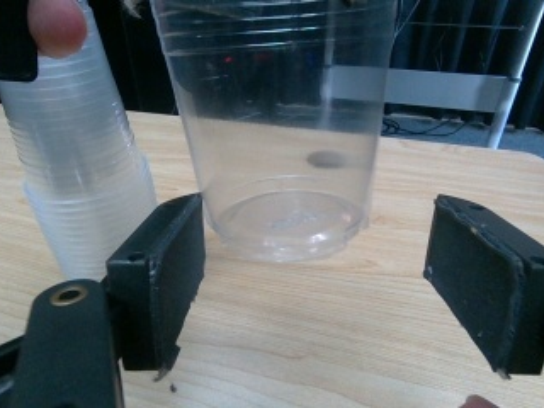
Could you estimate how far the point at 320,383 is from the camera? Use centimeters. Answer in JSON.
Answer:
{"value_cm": 20.7}
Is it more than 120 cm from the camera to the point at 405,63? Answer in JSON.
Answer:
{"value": true}
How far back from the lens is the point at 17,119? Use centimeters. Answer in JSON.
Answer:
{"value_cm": 18.5}
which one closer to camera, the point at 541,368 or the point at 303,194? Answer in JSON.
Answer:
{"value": "point at 541,368"}
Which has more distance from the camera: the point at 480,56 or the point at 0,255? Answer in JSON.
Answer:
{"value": "point at 480,56"}
